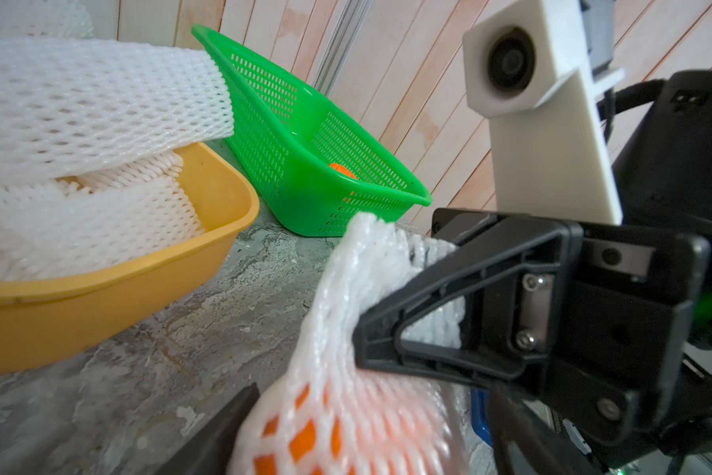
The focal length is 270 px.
Quick check: fingertips to the yellow tub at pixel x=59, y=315, along the approach axis, how far? 1.3 centimeters
How big is the sideways gap from the hand to the yellow tub, and which way? left by 11.5 centimeters
Am I supposed to move up or down in my camera frame to point at the yellow tub? up
